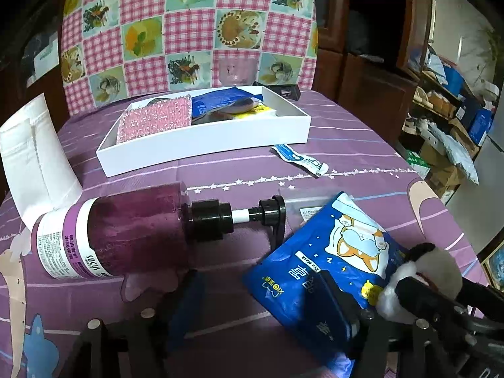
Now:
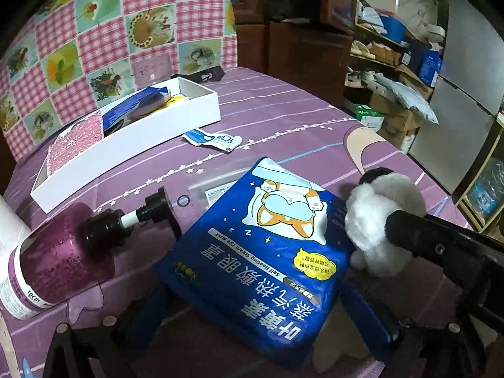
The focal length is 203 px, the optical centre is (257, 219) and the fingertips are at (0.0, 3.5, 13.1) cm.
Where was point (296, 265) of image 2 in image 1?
[362, 293]
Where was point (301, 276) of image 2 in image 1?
[365, 303]
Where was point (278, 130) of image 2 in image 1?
[356, 168]
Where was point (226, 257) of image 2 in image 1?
[310, 279]
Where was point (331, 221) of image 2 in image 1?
[390, 260]
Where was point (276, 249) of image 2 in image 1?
[349, 278]
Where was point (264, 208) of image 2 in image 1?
[343, 240]
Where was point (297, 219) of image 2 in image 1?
[367, 254]
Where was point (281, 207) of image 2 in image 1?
[355, 241]
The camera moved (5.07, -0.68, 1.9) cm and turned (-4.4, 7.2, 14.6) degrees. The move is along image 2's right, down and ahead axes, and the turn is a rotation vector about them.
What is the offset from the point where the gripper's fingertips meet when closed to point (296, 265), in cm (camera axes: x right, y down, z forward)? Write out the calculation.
Match in image 1: (362, 293)
Lens distortion: too large to triangulate
Depth ≈ 11.4 cm
Right of the camera = (x - centre x) * depth / focal length = (296 - 257) * 11.4 / 203 = 2.2 cm
Down from the camera = (y - centre y) * depth / focal length = (265 - 219) * 11.4 / 203 = 2.6 cm
From the fingertips = (right, down, depth) - fingertips = (2.2, 2.6, 11.4) - (0.0, 3.5, 13.1) = (2.2, -0.9, -1.7) cm
Between the fingers? maybe
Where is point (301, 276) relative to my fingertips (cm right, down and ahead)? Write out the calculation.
Match in image 1: (365, 303)
Lens distortion: too large to triangulate
Depth ≈ 11.1 cm
Right of the camera = (x - centre x) * depth / focal length = (301 - 257) * 11.1 / 203 = 2.4 cm
Down from the camera = (y - centre y) * depth / focal length = (276 - 219) * 11.1 / 203 = 3.1 cm
From the fingertips = (right, down, depth) - fingertips = (2.4, 3.1, 11.1) - (0.0, 3.5, 13.1) = (2.4, -0.4, -2.0) cm
Between the fingers? maybe
